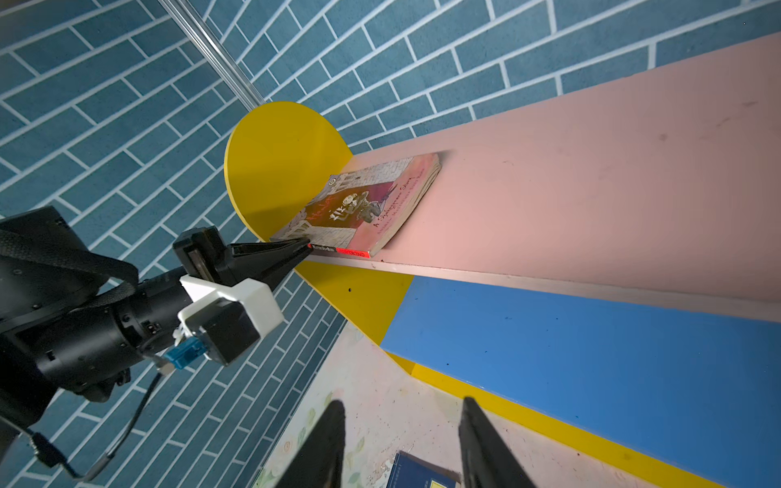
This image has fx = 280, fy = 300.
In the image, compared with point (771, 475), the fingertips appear higher.
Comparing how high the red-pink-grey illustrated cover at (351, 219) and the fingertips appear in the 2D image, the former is higher.
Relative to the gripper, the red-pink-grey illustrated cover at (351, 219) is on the left.
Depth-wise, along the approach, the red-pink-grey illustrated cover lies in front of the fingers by 22 centimeters.
